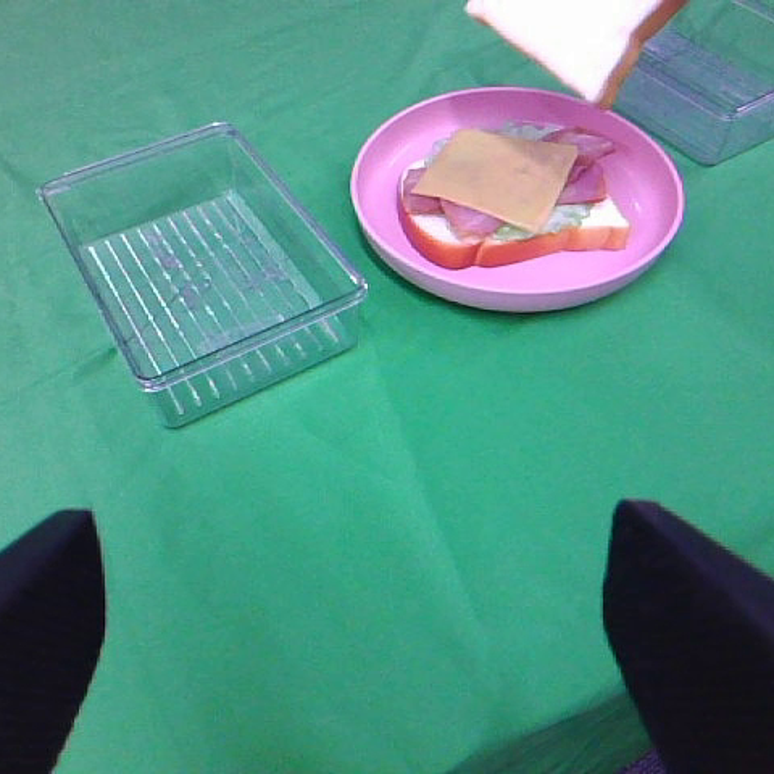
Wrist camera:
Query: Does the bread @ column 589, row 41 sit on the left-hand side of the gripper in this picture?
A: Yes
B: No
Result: B
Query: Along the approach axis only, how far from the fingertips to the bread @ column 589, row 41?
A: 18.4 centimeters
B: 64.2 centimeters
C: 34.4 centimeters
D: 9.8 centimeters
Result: C
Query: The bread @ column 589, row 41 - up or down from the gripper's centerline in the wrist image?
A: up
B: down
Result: A
